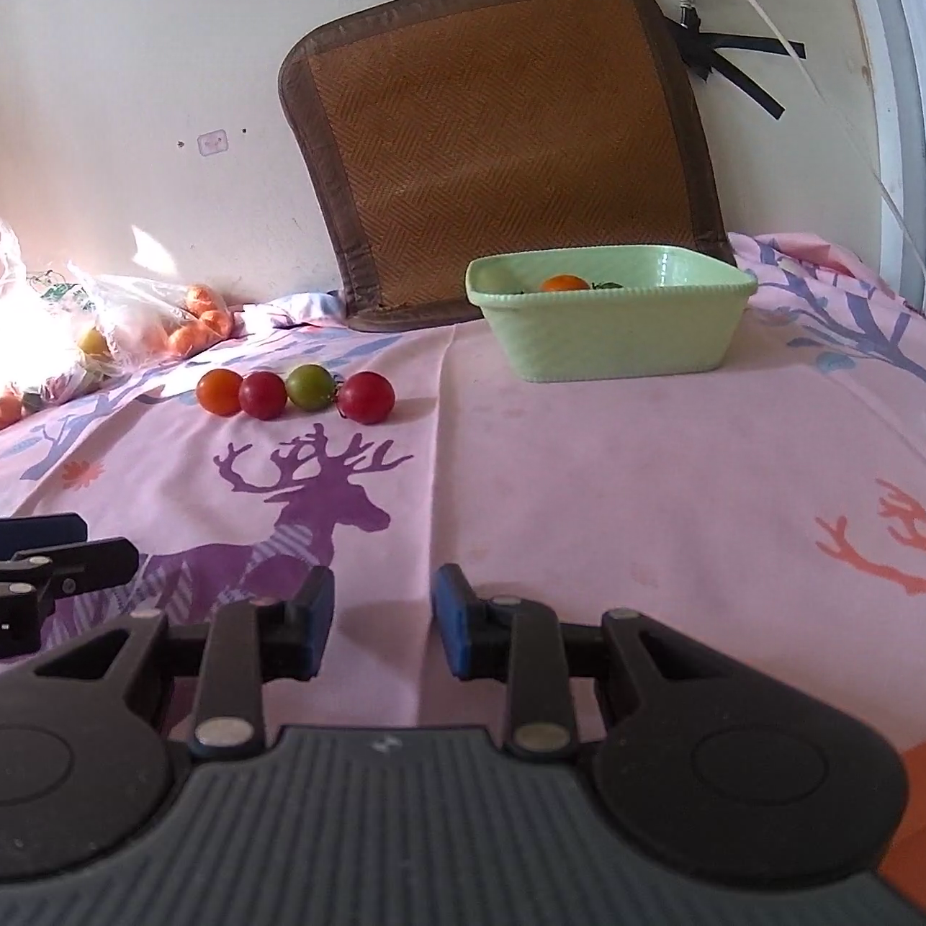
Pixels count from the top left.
If a crop mistakenly cut the green tomato seen at (x=308, y=384) out of the photo, which half was kept, left or right?
Answer:
right
Was the camera aimed too far right to have the green tomato seen at (x=308, y=384) centred?
Answer:
yes
